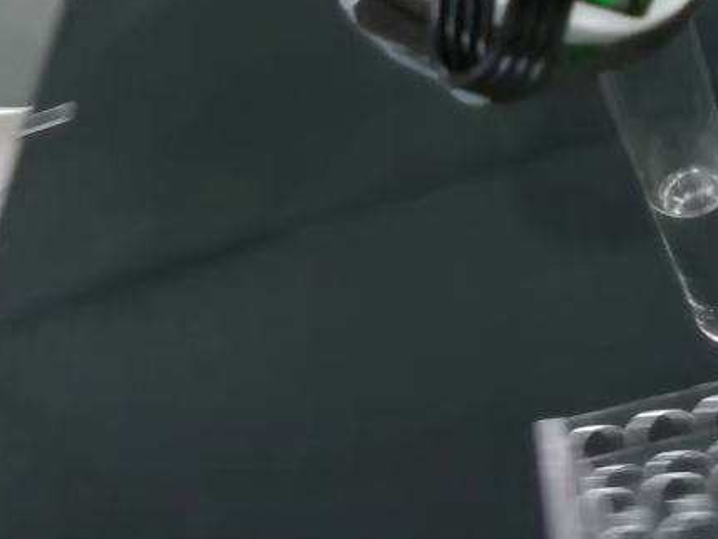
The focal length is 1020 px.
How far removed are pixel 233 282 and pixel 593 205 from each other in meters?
0.211

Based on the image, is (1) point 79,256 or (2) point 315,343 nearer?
(2) point 315,343

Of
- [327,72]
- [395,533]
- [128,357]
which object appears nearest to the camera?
[395,533]

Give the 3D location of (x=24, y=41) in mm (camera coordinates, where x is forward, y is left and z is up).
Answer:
(1880, 596, 410)

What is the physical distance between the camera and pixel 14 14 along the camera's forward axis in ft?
5.920

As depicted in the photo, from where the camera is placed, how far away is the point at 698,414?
36.5cm

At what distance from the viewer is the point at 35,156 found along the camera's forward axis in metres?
0.751

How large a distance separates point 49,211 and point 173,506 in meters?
0.269

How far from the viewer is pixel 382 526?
0.465 metres

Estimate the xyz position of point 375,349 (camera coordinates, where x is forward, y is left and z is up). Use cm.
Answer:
(52.3, -0.9, -4.1)

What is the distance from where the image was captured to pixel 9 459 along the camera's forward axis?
59.1cm

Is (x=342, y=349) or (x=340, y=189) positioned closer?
(x=342, y=349)

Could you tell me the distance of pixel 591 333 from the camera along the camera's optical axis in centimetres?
47.4

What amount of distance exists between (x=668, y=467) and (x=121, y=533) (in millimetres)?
281

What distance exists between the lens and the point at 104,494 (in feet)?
1.792

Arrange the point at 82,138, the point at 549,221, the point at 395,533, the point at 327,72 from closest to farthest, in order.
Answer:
the point at 395,533
the point at 549,221
the point at 327,72
the point at 82,138

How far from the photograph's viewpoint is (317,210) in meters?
0.599

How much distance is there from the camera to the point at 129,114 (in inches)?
28.84

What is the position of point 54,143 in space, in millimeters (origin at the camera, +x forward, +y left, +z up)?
(752, 218, 91)

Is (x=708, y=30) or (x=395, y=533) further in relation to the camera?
(x=708, y=30)

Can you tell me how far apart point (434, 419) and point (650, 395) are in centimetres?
10.2

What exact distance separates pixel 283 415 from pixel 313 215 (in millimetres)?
130

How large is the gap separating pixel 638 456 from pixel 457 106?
0.276 metres
